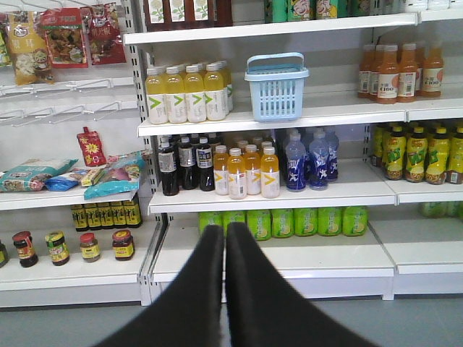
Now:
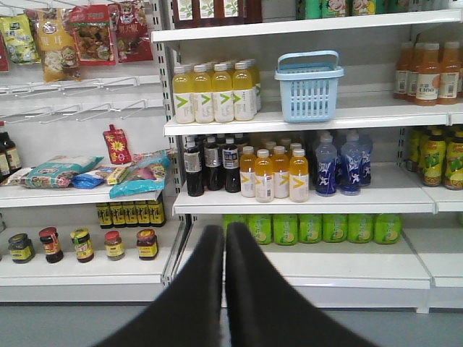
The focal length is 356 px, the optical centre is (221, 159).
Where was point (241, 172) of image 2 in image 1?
[215, 171]
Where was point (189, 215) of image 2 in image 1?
[166, 215]
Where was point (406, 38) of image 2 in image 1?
[369, 40]
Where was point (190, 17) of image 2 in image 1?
[162, 20]
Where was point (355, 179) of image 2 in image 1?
[323, 175]
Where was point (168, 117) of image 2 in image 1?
[143, 118]
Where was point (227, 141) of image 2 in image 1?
[201, 141]
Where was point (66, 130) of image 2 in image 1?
[39, 133]
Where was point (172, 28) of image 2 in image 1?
[145, 31]
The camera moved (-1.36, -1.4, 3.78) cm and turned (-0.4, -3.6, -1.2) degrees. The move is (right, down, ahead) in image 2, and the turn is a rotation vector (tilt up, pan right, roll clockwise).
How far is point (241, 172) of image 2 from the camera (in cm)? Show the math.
Same point in image 1: (215, 171)
Lens distortion: small
Without the rotation = (215, 171) rotated by (0.4, 3.6, 1.2) degrees = (237, 169)
Parallax in x = 237 - 241 = -4 px, too small to triangulate
Depth ≈ 127.8 cm
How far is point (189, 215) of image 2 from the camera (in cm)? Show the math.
Same point in image 1: (166, 215)
Lens distortion: small
Without the rotation = (166, 215) rotated by (0.4, 3.6, 1.2) degrees = (188, 211)
Parallax in y = 211 - 215 = -4 px, too small to triangulate
Depth ≈ 164.2 cm
